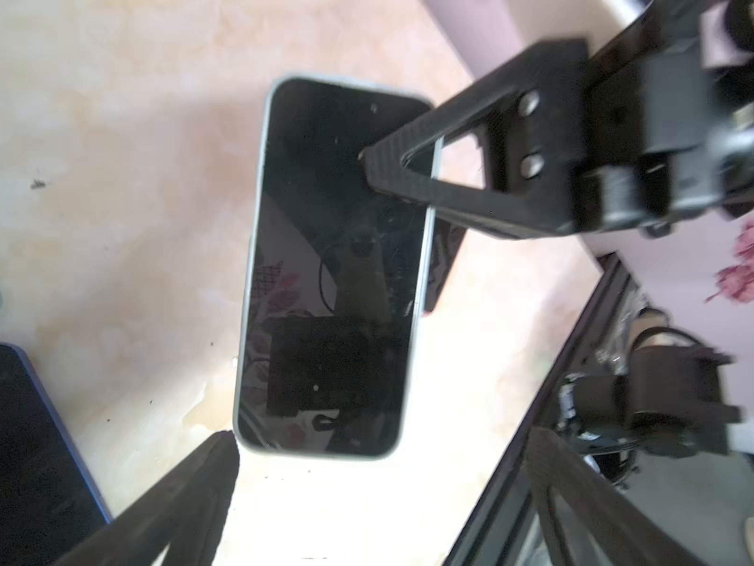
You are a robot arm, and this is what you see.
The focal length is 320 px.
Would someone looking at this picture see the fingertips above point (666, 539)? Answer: yes
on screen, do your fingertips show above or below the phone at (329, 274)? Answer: below
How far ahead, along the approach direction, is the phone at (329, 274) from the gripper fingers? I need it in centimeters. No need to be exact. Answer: ~6 cm
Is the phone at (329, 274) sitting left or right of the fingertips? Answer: left
